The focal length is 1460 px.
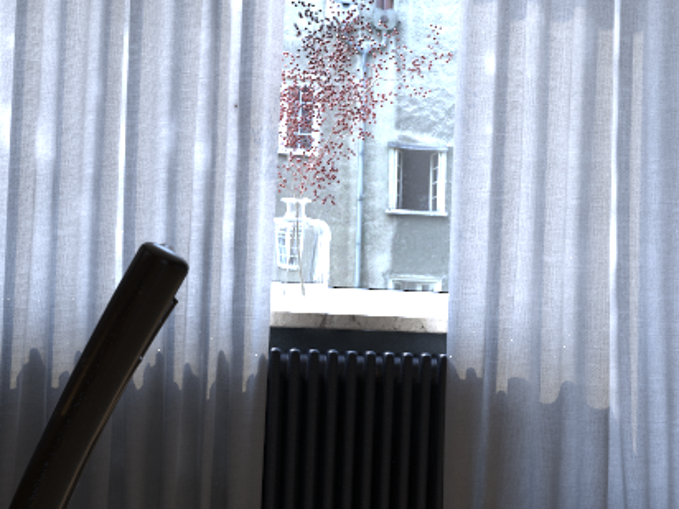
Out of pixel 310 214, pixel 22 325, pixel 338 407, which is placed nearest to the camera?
pixel 22 325

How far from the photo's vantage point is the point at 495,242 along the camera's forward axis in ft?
11.7

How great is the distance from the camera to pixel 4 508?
3.39 m

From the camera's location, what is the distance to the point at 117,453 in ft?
11.4

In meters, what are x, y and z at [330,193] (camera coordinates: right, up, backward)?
(-0.02, 0.16, -3.97)

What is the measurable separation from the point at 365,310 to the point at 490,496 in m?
0.67

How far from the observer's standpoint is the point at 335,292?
3929 mm

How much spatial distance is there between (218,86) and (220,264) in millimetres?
414

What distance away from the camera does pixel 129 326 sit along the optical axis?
80 cm

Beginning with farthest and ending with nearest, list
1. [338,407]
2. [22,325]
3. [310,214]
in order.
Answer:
[310,214] > [338,407] > [22,325]

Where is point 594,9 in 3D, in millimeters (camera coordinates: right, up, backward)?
(639, 619, -3655)

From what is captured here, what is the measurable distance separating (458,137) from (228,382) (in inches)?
32.4

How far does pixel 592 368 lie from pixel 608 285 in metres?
0.21

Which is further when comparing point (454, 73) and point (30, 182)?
point (454, 73)

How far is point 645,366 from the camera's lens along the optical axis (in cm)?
362

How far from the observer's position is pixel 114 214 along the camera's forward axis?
136 inches

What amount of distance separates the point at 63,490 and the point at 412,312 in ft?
10.4

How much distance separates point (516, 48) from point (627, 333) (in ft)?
2.49

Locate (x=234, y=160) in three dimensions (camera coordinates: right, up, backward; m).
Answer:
(-0.24, 0.22, -3.56)

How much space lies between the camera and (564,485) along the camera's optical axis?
3.61m

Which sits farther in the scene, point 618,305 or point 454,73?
point 454,73

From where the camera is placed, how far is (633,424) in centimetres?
358

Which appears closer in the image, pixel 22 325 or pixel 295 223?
pixel 22 325
